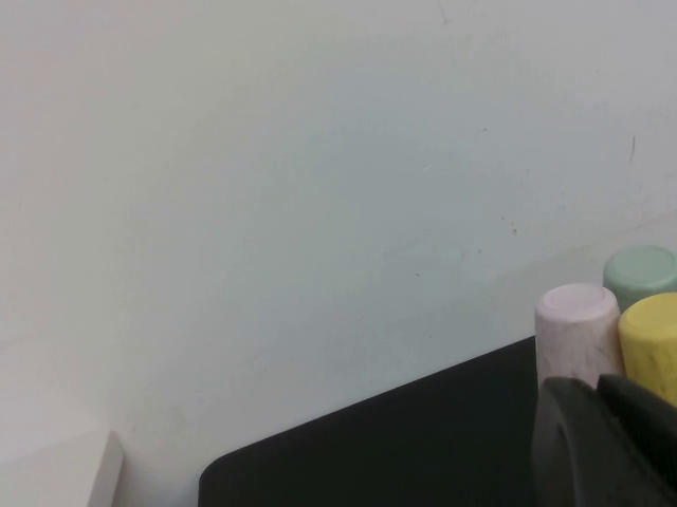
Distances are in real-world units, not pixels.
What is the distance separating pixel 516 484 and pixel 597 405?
1.709 ft

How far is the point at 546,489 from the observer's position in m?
0.109

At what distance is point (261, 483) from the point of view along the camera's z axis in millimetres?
693

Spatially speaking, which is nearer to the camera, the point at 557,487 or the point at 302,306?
the point at 557,487

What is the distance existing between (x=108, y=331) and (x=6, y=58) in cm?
28.7

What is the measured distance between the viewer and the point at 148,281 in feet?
2.256

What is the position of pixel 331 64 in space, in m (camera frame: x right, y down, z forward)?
(-0.009, -0.196, 0.646)

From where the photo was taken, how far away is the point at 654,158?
747mm

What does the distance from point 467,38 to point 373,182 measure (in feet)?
0.569

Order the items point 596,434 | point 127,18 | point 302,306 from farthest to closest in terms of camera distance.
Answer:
point 302,306
point 127,18
point 596,434

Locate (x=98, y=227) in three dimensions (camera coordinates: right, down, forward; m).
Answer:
(-0.247, -0.034, 0.659)

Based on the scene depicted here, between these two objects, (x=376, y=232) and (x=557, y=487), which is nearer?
(x=557, y=487)

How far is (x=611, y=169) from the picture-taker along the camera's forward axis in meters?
0.742

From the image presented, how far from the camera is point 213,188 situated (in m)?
0.666

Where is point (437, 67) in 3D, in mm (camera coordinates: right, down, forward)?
(99, -200, 666)

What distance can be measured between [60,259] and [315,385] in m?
0.314

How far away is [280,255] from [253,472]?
0.244 m

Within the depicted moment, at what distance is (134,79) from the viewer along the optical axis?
24.35 inches

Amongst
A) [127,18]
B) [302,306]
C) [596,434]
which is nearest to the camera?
[596,434]

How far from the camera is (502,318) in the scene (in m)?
0.784

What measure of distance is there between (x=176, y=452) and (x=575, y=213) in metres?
0.546

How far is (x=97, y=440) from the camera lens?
723 mm
